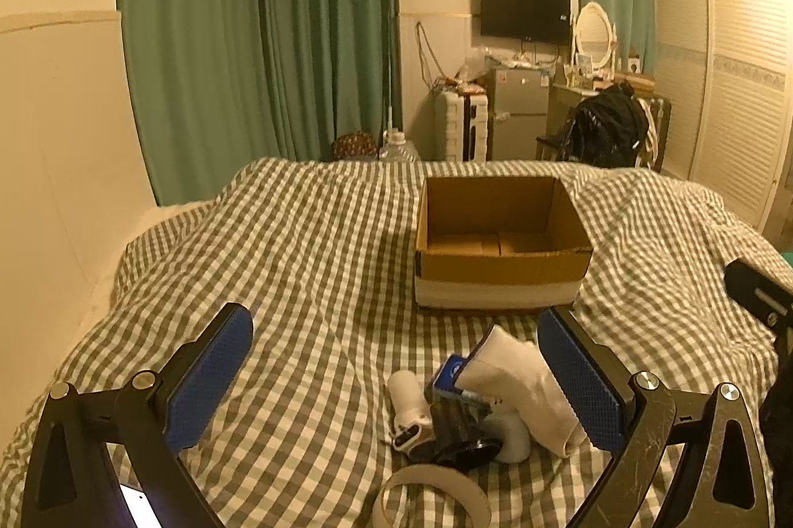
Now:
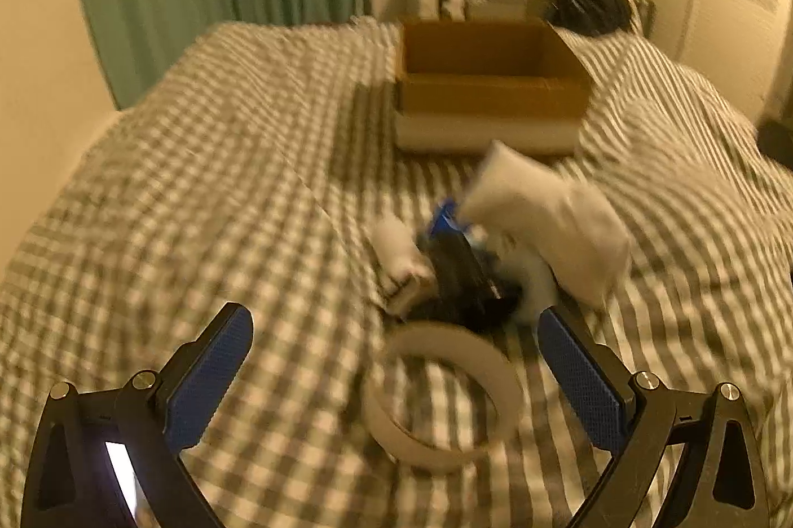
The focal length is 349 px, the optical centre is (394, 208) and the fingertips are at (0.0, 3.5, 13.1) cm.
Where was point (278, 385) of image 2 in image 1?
[310, 498]
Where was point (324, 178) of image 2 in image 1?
[351, 327]
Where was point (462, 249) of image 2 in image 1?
[456, 413]
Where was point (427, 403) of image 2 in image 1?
[420, 517]
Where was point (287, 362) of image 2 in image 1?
[318, 483]
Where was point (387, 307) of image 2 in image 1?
[396, 446]
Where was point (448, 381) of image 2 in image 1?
[438, 503]
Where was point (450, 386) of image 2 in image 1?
[440, 507]
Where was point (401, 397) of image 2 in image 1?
[401, 512]
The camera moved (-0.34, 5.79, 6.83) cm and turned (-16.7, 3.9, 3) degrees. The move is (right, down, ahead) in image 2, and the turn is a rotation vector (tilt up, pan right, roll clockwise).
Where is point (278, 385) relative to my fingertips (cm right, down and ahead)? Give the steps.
In image 1: (310, 498)
Lens distortion: too large to triangulate
Depth by eye ≈ 15.0 cm
Right of the camera ≈ -5.7 cm
Down from the camera ≈ 8.8 cm
Offset = (right, down, depth) − fingertips = (-5.7, 8.8, 15.0) − (0.0, 3.5, 13.1) = (-5.7, 5.3, 1.9) cm
Is that point where the fingertips would close? no
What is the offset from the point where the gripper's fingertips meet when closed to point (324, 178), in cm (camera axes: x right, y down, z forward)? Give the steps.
In image 1: (351, 327)
Lens distortion: too large to triangulate
Depth by eye ≈ 35.8 cm
Right of the camera = (x − centre x) × depth / focal length = (324 − 394) × 35.8 / 349 = -7.2 cm
Down from the camera = (y − centre y) × depth / focal length = (178 − 208) × 35.8 / 349 = -3.1 cm
Offset = (right, down, depth) − fingertips = (-7.2, -3.1, 35.8) − (0.0, 3.5, 13.1) = (-7.2, -6.6, 22.7) cm
Is that point where the fingertips would close? no
